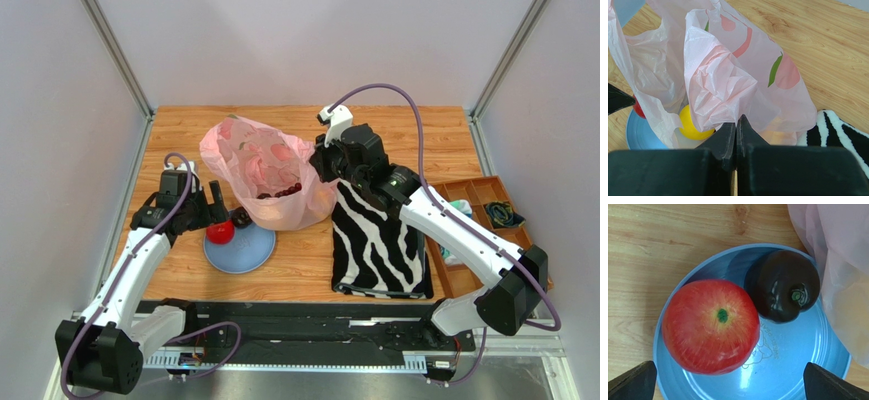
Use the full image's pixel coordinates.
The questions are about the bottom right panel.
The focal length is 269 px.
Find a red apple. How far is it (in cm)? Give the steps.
Location: (711, 325)
Endpoints: (661, 326), (759, 326)
Span in the image = 759 - 661 = 98 px
Actual span ≈ 7.4 cm
Depth = focal length * actual span / span in the image = 269 * 7.4 / 98 = 20.3 cm
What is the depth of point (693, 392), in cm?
27.2
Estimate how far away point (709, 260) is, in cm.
22.5
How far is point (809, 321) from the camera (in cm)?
28.7
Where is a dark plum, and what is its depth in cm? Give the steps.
Location: (784, 286)
Endpoints: (766, 254), (800, 312)
Span in the image = sqrt((800 - 766)^2 + (312 - 254)^2) = 67 px
Actual span ≈ 5.6 cm
Depth = focal length * actual span / span in the image = 269 * 5.6 / 67 = 22.5 cm
